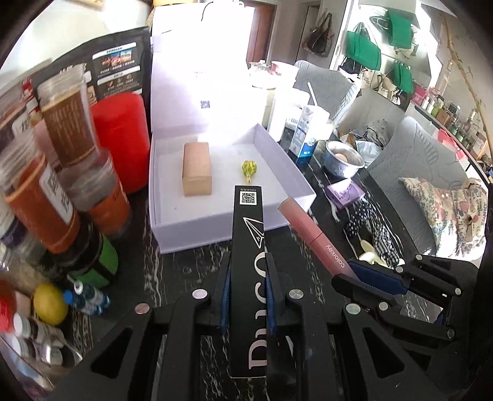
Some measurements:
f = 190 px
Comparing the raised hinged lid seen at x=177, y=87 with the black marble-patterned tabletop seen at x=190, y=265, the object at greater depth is the raised hinged lid.
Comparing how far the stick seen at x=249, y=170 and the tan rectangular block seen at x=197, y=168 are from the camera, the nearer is the tan rectangular block.
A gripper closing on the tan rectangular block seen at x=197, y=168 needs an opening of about 4 cm.
